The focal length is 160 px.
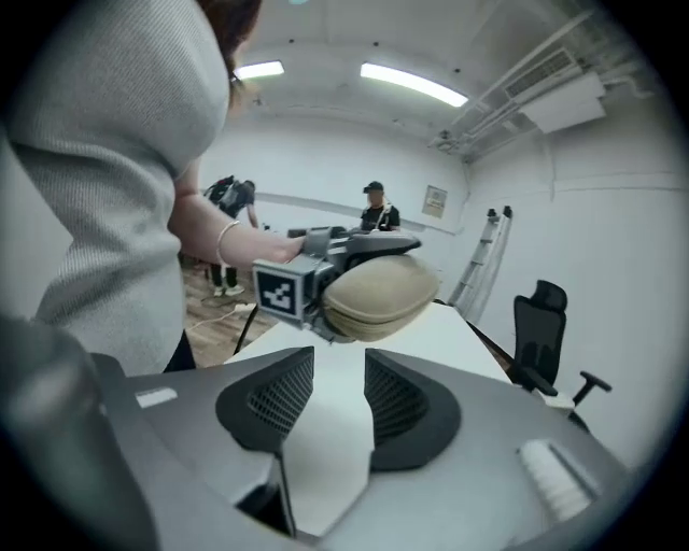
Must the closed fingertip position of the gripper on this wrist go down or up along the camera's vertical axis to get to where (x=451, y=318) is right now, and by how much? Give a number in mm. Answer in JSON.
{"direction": "down", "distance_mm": 137}

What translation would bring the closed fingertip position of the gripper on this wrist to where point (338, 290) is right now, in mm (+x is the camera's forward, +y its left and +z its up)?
(30, -5, 36)

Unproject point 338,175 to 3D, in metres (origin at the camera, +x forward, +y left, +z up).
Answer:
(2.492, 0.047, 1.570)

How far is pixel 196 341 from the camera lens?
989mm

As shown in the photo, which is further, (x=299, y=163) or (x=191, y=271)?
(x=299, y=163)

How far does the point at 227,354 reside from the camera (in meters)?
0.991

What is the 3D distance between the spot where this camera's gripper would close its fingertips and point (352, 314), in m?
0.031

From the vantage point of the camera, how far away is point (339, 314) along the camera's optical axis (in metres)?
0.135

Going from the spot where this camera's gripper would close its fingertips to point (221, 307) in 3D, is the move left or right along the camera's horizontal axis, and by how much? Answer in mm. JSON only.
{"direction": "left", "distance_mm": 1253}

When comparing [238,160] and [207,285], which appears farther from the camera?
[238,160]

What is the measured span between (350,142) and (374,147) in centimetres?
40.8

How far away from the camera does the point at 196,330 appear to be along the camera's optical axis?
1.089m

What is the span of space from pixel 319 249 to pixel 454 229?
3.300m

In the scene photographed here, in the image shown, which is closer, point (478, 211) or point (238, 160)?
point (478, 211)

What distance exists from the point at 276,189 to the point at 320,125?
138.6cm

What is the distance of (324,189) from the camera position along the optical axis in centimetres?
256.3

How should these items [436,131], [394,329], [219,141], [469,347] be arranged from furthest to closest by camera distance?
[219,141] → [436,131] → [469,347] → [394,329]

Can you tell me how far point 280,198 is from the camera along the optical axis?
8.698 feet

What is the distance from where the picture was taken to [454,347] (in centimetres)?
38.2

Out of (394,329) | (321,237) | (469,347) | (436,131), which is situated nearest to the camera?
(394,329)

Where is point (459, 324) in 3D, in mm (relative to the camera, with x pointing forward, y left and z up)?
(512, -436, -201)

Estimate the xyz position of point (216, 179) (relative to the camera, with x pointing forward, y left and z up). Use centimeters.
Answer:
(254.5, 249.3, 182.8)

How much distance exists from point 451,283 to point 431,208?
1358 millimetres

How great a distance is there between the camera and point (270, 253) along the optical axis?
17.5 centimetres

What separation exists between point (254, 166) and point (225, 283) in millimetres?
2209

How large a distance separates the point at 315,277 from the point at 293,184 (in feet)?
9.645

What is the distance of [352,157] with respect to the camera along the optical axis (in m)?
2.402
